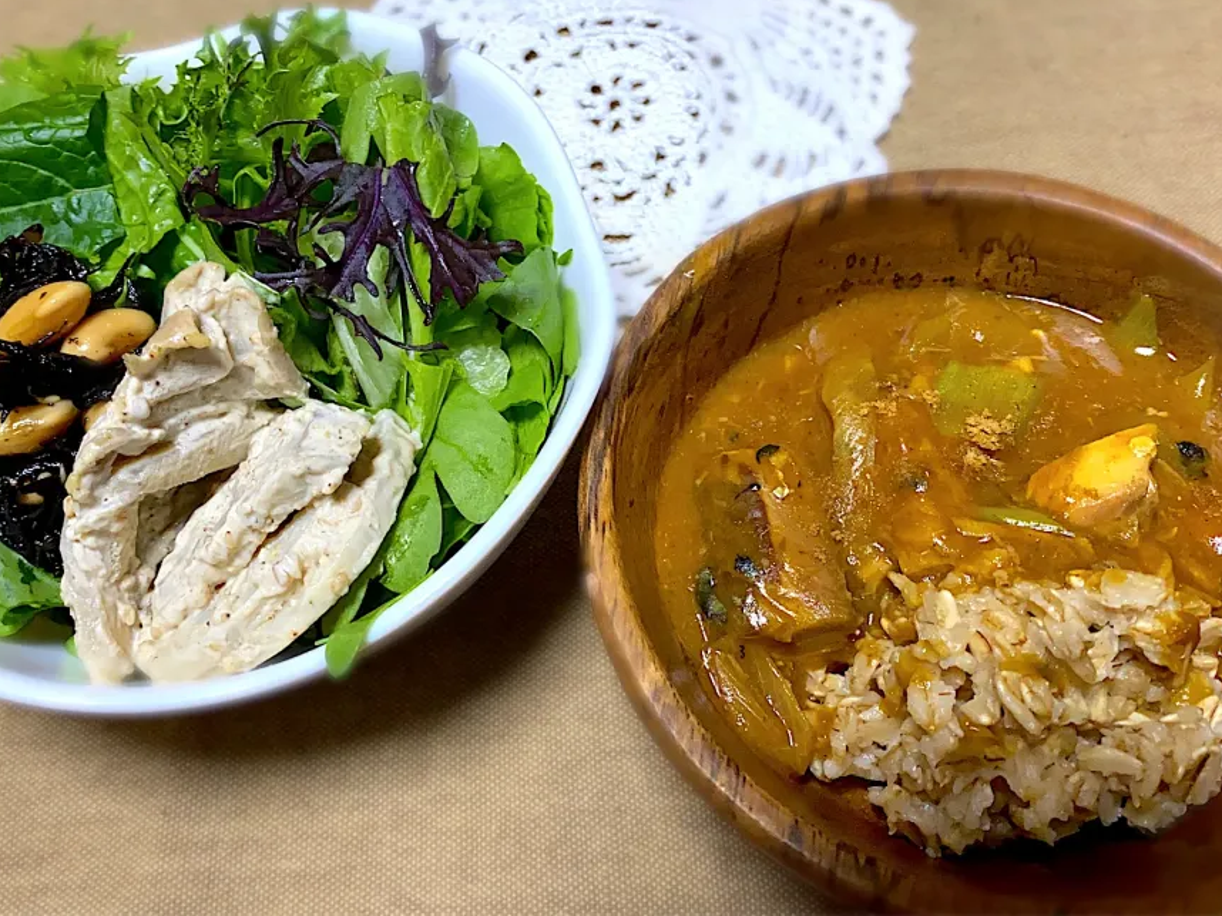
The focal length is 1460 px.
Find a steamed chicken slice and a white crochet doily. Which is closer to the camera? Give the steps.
Steamed chicken slice: pixel (163, 446), depth ≈ 29.9 cm
White crochet doily: pixel (674, 69), depth ≈ 39.4 cm
Comparison: 29.9 < 39.4
Answer: steamed chicken slice
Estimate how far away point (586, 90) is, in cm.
38.9
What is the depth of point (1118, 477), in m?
0.29
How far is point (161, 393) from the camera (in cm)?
29.4
